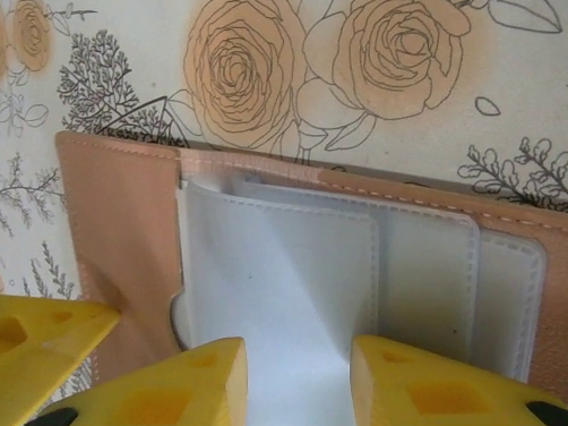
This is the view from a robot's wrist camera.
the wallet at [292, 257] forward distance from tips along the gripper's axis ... 0.019 m
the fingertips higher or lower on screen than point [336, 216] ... lower
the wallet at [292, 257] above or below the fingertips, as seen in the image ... above
